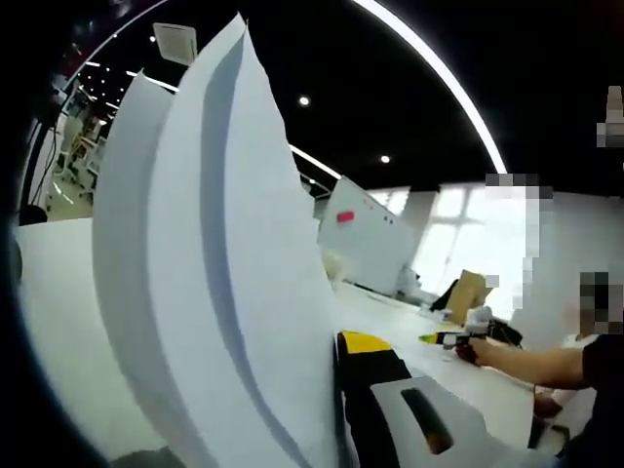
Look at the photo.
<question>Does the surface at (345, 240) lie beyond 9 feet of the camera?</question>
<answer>No</answer>
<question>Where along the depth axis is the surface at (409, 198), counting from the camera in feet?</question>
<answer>~12.1 feet</answer>
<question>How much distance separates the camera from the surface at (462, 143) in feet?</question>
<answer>~7.5 feet</answer>
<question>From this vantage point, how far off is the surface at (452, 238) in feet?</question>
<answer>~8.5 feet</answer>
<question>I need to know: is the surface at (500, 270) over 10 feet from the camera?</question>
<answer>No</answer>
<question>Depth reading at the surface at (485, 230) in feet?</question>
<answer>~7.2 feet</answer>
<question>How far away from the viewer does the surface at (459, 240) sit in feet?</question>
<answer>~8.2 feet</answer>
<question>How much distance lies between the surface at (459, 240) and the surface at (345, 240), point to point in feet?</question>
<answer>~6.8 feet</answer>
